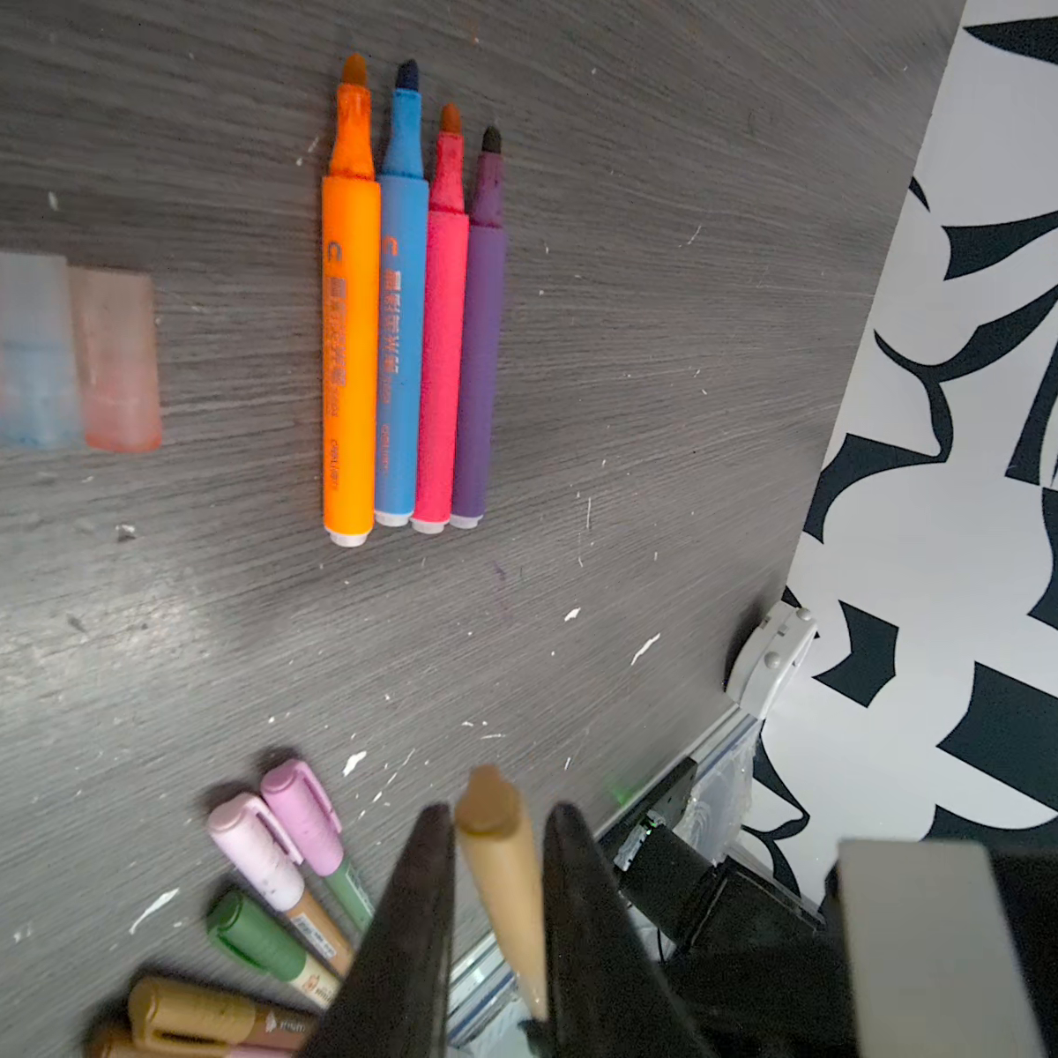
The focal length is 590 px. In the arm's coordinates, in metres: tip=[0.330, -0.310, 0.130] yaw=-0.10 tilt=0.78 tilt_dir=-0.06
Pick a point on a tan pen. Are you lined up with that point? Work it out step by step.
Tan pen: at (501, 843)
Going straight down, the gripper lands at: (490, 846)
Error right in the picture ≈ 0.002 m
Error up in the picture ≈ -0.001 m
Picture right, in the arm's axes = (cos(yaw), sin(yaw)) = (cos(-0.10), sin(-0.10)) = (0.995, -0.100)
Picture up, in the arm's axes = (-sin(yaw), cos(yaw)) = (0.100, 0.995)
Move = error right × picture right + error up × picture up = 0.002 × (0.995, -0.100) + (-0.001) × (0.100, 0.995) = (0.002, -0.001) m
Target = tip + move = (0.330, -0.310) + (0.002, -0.001) = (0.332, -0.311) m
Length of the move = √(0.002² + (-0.001)²) = 0.002 m
Lined up (within 0.02 m)? 0.002 < 0.02, so yes
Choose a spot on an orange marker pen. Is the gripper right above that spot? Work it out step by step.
Orange marker pen: at (347, 185)
Going straight down, the gripper lands at: (490, 846)
Error right in the picture ≈ 0.049 m (measured parallel to the ground, though from here the point appears left of the landing spot)
Error up in the picture ≈ 0.091 m
Picture right, in the arm's axes = (cos(yaw), sin(yaw)) = (cos(-0.10), sin(-0.10)) = (0.995, -0.100)
Picture up, in the arm's axes = (-sin(yaw), cos(yaw)) = (0.100, 0.995)
Move = error right × picture right + error up × picture up = 0.049 × (0.995, -0.100) + 0.091 × (0.100, 0.995) = (0.058, 0.086) m
Target = tip + move = (0.330, -0.310) + (0.058, 0.086) = (0.388, -0.224) m
Length of the move = √(0.058² + 0.086²) = 0.104 m
Lined up (within 0.02 m)? 0.104 ≥ 0.02, so no
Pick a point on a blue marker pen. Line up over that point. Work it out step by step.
Blue marker pen: at (400, 174)
Going straight down, the gripper lands at: (490, 846)
Error right in the picture ≈ 0.066 m (measured parallel to the ground, though from here the point appears left of the landing spot)
Error up in the picture ≈ 0.094 m
Picture right, in the arm's axes = (cos(yaw), sin(yaw)) = (cos(-0.10), sin(-0.10)) = (0.995, -0.100)
Picture up, in the arm's axes = (-sin(yaw), cos(yaw)) = (0.100, 0.995)
Move = error right × picture right + error up × picture up = 0.066 × (0.995, -0.100) + 0.094 × (0.100, 0.995) = (0.075, 0.087) m
Target = tip + move = (0.330, -0.310) + (0.075, 0.087) = (0.405, -0.223) m
Length of the move = √(0.075² + 0.087²) = 0.115 m
Lined up before moving (within 0.02 m)? 0.115 ≥ 0.02, so no
